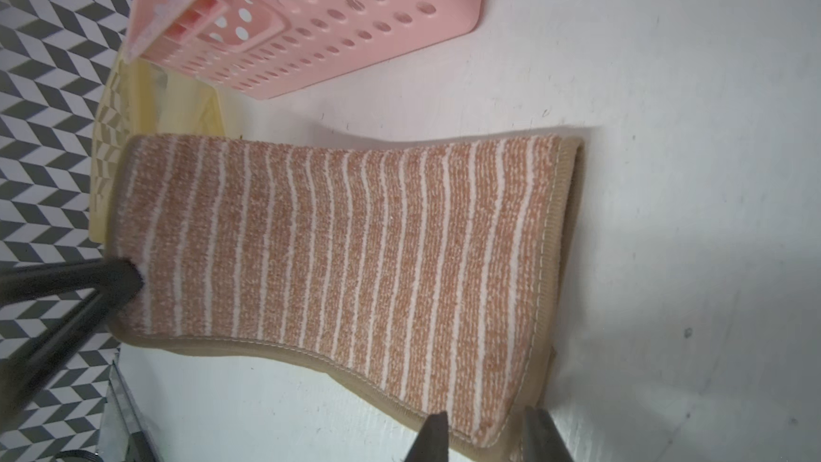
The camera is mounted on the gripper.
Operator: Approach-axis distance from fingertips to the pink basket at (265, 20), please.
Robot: 11.6 centimeters.
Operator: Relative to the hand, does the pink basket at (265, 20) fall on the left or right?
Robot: From what I can see, left.
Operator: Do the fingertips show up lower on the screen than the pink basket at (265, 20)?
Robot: Yes.
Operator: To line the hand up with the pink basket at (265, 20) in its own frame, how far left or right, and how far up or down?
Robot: Move the gripper 9.0 centimeters to the left and 10.7 centimeters up.
